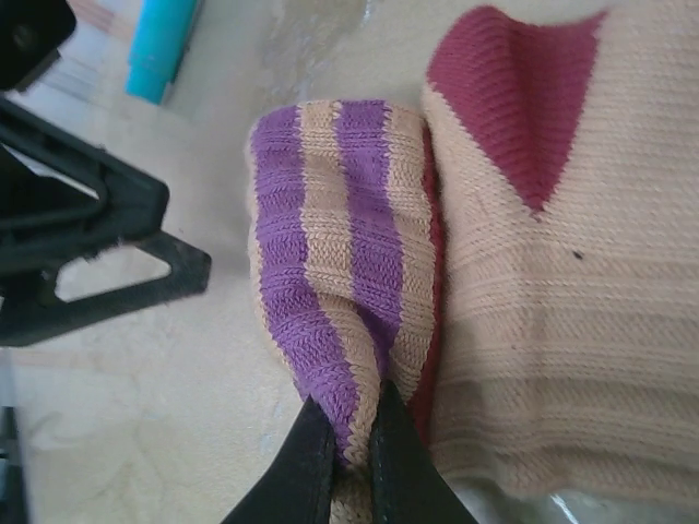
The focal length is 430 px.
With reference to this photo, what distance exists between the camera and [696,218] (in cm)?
7.6

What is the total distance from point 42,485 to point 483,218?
0.39m

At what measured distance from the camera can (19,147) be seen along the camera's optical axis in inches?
4.52

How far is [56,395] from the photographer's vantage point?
353 millimetres

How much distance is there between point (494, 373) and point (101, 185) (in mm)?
105

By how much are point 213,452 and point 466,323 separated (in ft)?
0.41

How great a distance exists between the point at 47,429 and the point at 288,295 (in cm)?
37.4

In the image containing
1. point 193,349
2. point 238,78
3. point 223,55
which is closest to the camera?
point 193,349

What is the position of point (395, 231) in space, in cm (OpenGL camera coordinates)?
(1.1, 0.6, -9.5)

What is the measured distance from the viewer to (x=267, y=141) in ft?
0.36

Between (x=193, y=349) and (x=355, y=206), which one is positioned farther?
(x=193, y=349)

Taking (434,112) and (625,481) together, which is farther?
(434,112)

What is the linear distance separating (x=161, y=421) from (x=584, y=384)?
0.19 metres

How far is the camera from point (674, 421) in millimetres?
71

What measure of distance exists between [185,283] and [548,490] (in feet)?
0.44

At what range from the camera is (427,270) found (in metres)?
0.10

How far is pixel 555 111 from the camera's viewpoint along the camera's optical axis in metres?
0.09

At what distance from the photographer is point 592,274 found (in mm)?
84

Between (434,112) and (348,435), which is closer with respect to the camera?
(348,435)

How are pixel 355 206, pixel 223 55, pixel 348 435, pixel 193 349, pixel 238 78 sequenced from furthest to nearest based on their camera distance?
1. pixel 223 55
2. pixel 238 78
3. pixel 193 349
4. pixel 355 206
5. pixel 348 435

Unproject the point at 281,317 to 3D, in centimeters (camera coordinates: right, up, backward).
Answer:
(-1.3, -1.2, -8.7)

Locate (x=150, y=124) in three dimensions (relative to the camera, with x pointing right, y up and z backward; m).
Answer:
(-0.155, 0.106, -0.336)

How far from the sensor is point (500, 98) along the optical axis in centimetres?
8.6
